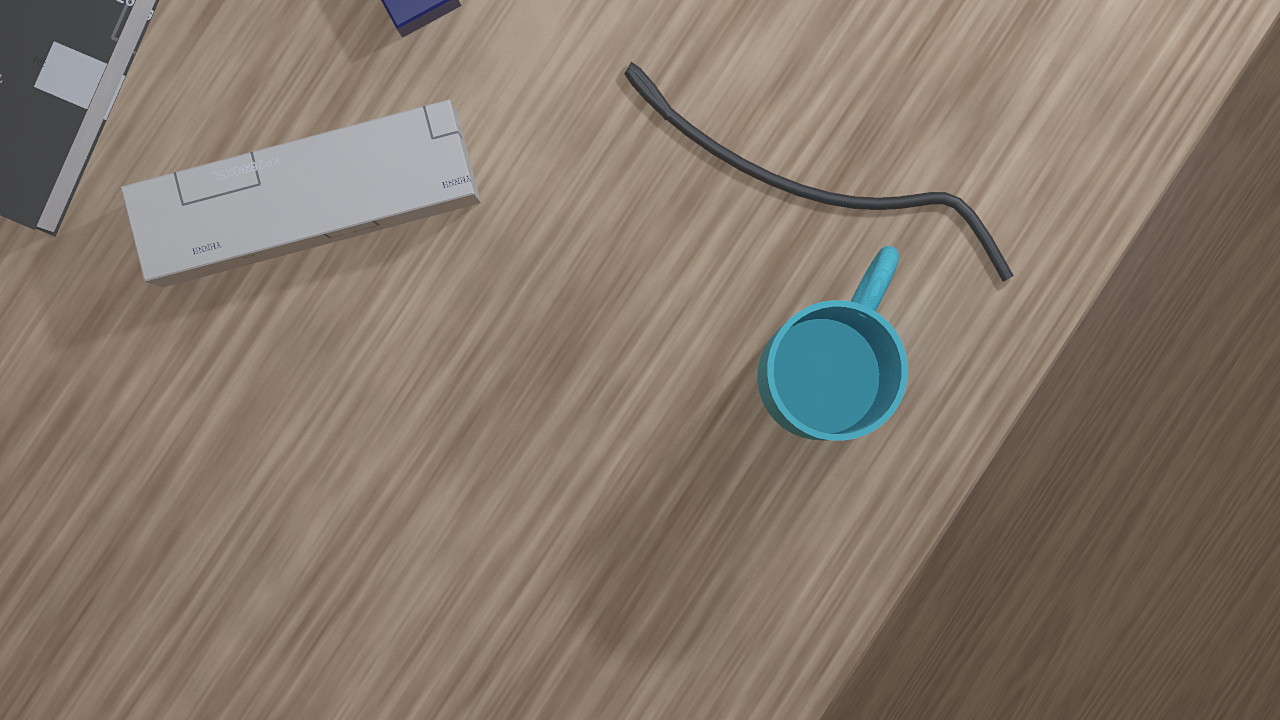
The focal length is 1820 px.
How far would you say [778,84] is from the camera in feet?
3.130

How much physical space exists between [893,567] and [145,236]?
0.418 metres

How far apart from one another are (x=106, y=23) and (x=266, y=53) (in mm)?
82

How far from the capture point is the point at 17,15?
36.55 inches

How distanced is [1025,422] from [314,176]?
89.4cm

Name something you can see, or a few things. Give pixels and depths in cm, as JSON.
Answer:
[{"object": "mug", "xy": [837, 363], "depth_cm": 94.3}]

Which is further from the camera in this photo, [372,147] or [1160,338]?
[1160,338]

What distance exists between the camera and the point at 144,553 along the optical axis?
37.33 inches

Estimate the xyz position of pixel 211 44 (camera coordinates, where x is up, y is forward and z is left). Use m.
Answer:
(0.166, 0.959, 0.226)

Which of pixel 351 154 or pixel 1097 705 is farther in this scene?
pixel 1097 705

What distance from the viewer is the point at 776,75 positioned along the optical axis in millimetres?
954

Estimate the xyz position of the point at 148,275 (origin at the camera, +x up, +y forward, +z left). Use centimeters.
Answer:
(4.3, 91.7, 24.8)

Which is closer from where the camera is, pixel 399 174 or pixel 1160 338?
pixel 399 174

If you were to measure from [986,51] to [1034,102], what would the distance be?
37 mm

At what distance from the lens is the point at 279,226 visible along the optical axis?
3.010ft

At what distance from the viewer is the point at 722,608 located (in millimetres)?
943

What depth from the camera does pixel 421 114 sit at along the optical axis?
0.919 m

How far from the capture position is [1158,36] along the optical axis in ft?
3.125
